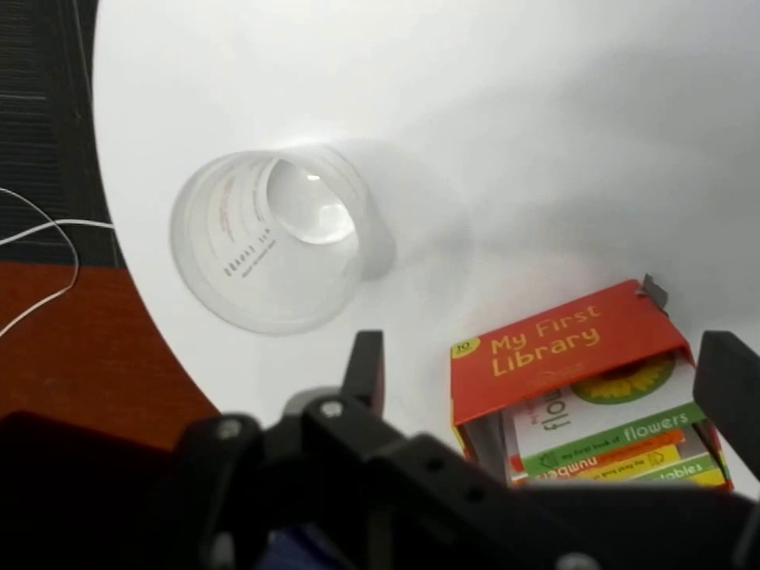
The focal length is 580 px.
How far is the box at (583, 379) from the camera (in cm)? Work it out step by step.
Actual size ≈ 13.4 cm
Edges: (453, 427), (686, 342)
Apparent size = √((686 − 453)² + (427 − 342)²) = 248 px
Depth = focal length × actual size / apparent size = 580 × 13.4 / 248 = 31.3 cm
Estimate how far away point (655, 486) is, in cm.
9.7
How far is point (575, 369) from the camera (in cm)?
32.3
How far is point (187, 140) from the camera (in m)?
0.373
